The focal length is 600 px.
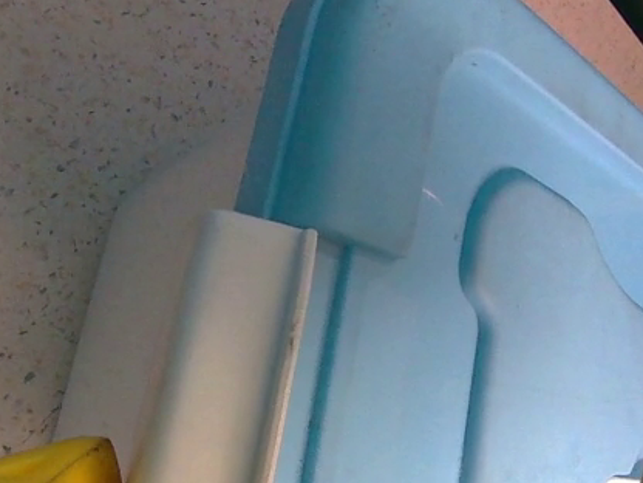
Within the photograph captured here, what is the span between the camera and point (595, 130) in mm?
154

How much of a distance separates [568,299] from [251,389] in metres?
0.093

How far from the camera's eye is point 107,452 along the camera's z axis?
93 millimetres

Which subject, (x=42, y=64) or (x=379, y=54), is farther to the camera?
(x=42, y=64)

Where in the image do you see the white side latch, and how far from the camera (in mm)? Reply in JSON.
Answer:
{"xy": [209, 409], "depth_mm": 83}

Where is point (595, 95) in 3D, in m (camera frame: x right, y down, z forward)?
(0.072, -0.039, 0.154)

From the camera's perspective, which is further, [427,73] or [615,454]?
[615,454]

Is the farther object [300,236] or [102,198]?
[102,198]

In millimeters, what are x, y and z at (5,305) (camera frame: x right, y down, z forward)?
(-117, 24, 233)

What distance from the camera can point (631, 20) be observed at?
1.968ft

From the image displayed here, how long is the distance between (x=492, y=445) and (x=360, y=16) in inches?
3.52

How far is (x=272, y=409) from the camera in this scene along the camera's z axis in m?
0.088

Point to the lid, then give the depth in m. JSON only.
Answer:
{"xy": [495, 347], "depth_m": 0.125}

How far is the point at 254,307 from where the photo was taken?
0.287 feet

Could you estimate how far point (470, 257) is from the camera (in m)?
0.122

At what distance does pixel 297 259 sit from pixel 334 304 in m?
0.014

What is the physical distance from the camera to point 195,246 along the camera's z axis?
8.7 centimetres

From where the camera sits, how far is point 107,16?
26.3 centimetres

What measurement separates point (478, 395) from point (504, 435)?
0.043ft
